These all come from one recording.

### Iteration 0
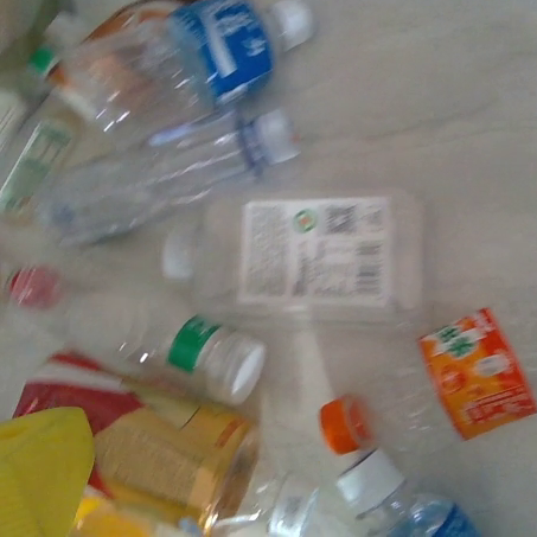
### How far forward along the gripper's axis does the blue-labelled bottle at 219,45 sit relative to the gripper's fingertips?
Moving straight along its axis, the tool tip reaches the level of the blue-labelled bottle at 219,45 after 243 millimeters.

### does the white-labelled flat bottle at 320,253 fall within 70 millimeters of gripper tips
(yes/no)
no

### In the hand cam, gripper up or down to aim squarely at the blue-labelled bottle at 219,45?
From the wrist cam's viewpoint, getting the tool on the blue-labelled bottle at 219,45 means going up.


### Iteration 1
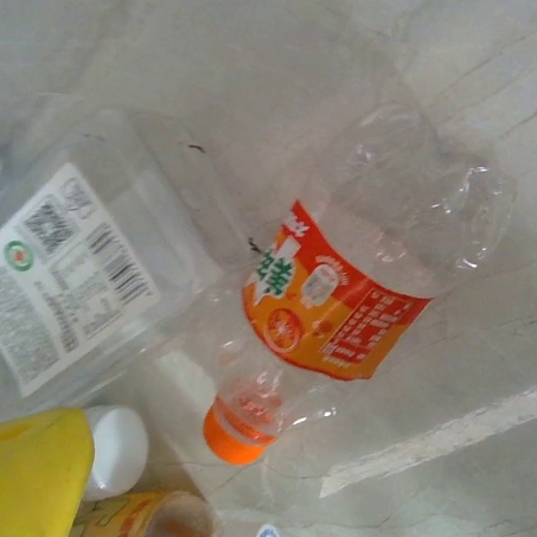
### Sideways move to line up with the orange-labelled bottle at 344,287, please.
In the left-right direction, the orange-labelled bottle at 344,287 is displaced from the claw by 7 millimeters right.

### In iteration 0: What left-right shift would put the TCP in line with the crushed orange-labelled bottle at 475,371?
Seen from the wrist camera, the crushed orange-labelled bottle at 475,371 is offset from the fingertips by 76 millimeters right.

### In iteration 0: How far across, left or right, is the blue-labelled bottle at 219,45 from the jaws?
To be in line with the blue-labelled bottle at 219,45, the fingertips should slide 61 millimeters left.

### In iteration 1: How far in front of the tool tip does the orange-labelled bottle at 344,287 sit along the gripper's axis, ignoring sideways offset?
Only counting the approach direction, the orange-labelled bottle at 344,287 is forward of the fingertip plane by 53 millimeters.

